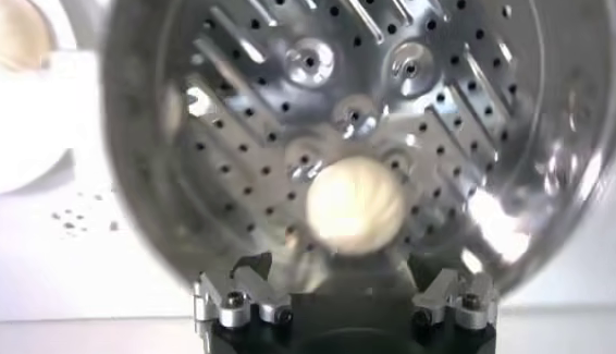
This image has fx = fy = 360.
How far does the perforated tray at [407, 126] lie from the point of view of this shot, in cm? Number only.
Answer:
28.6
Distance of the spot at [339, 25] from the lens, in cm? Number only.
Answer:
25.8
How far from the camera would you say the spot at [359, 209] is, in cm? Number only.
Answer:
26.4
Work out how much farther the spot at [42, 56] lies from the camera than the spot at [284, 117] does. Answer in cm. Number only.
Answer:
10.4
